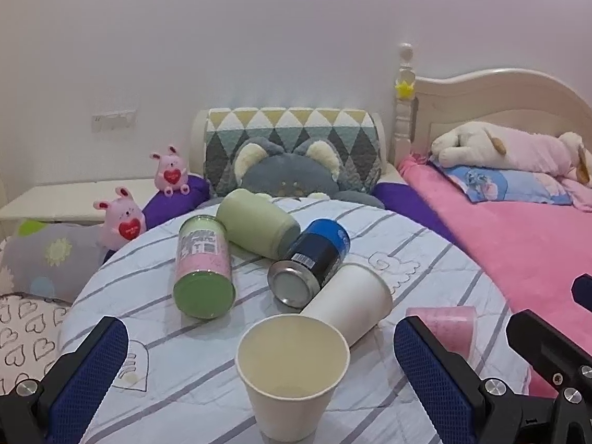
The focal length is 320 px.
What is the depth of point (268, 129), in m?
1.16
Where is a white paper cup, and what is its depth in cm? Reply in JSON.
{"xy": [354, 301], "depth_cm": 28.1}
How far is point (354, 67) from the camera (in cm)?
115.5
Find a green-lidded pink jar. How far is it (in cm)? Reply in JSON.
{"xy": [203, 291], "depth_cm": 32.2}
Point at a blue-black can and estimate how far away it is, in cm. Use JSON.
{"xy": [319, 251], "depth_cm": 35.4}
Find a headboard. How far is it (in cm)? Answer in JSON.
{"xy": [513, 98], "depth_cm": 107.2}
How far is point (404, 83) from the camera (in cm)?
109.8
